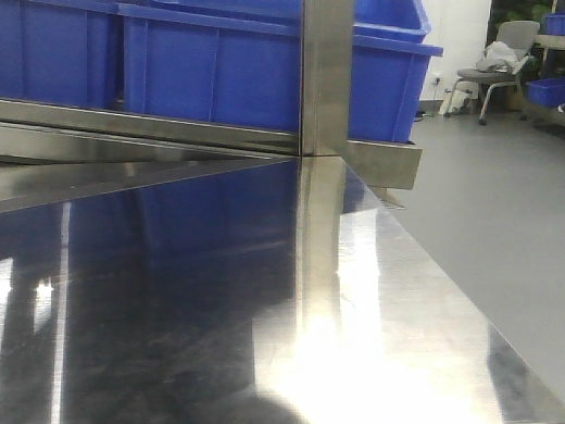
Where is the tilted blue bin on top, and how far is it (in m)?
(413, 25), 0.832 m
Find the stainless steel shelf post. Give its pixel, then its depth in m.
(328, 26), 0.707 m
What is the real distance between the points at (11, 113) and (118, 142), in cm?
16.3
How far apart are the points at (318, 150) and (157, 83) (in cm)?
26.4
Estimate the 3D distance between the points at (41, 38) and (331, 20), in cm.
46.1
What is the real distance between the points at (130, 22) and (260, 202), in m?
0.331
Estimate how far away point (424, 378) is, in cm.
30.2
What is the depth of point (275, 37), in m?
0.780
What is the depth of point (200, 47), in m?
0.785
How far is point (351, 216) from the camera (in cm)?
90.8
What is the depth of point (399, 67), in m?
0.815
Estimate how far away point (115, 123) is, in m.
0.781
